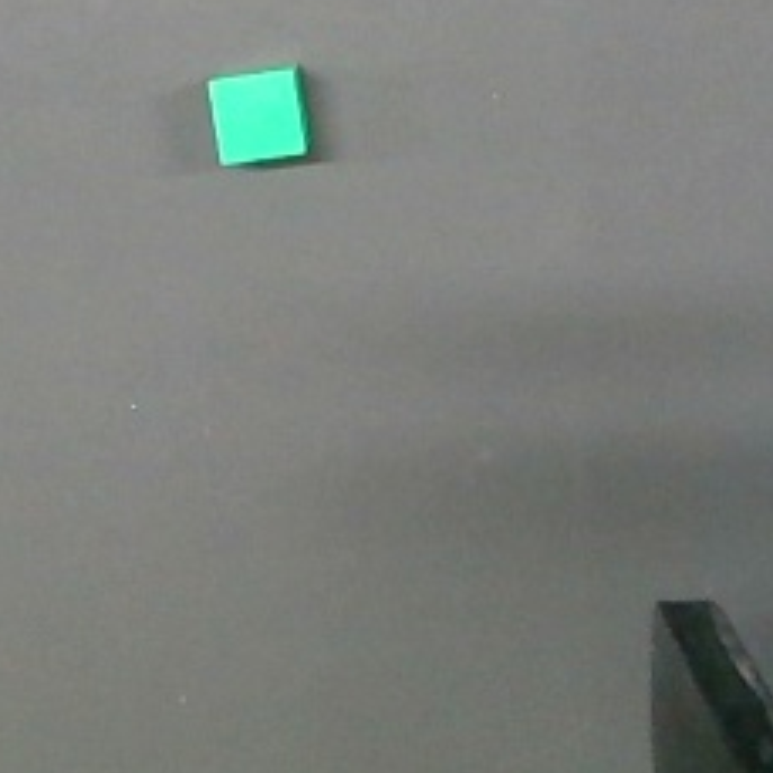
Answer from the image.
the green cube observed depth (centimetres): 55
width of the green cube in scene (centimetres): 4
